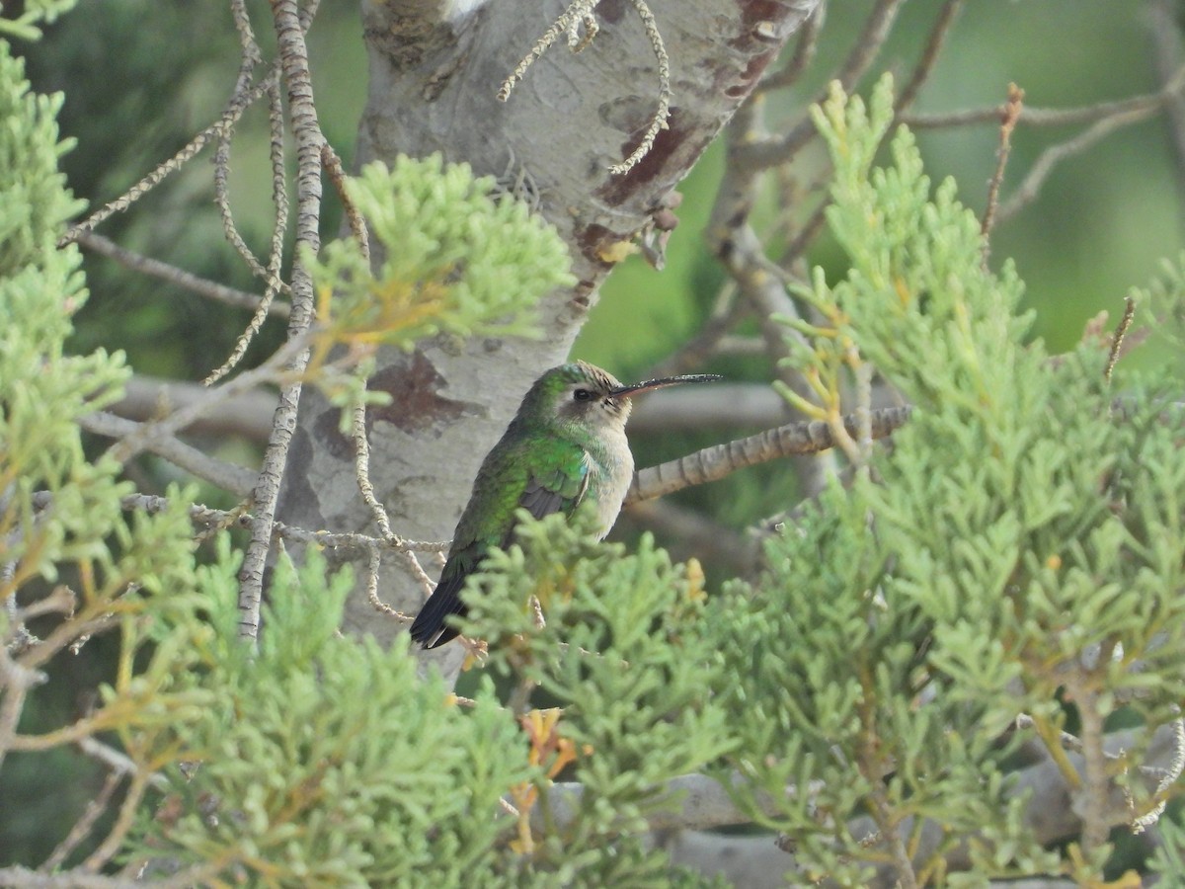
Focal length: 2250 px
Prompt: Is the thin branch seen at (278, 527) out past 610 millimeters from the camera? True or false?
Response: False.

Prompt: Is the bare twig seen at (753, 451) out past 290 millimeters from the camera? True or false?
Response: True.

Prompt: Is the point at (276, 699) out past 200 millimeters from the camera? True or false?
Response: True.

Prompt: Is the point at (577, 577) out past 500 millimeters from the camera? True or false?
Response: False.

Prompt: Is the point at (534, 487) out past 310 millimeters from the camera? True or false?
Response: True.

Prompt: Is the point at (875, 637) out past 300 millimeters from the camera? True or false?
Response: True.

